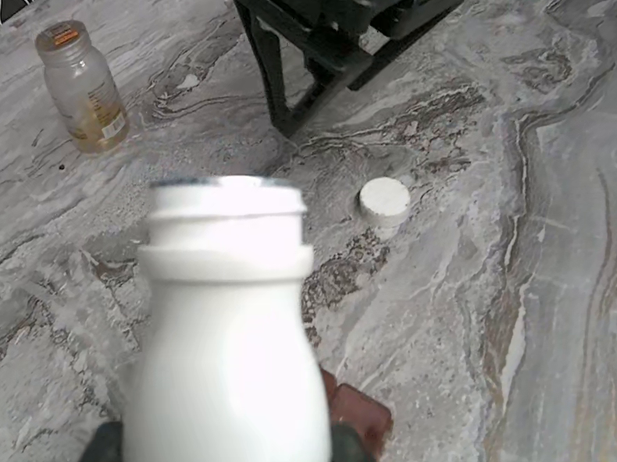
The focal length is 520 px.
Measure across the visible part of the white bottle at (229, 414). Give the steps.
True span ≈ 3.0 cm
Opposite edges: (125, 414), (327, 414)
Span in pixels = 327 − 125 = 202 px
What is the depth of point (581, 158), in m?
0.34
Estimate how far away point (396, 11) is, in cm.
21.1
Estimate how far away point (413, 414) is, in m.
0.26
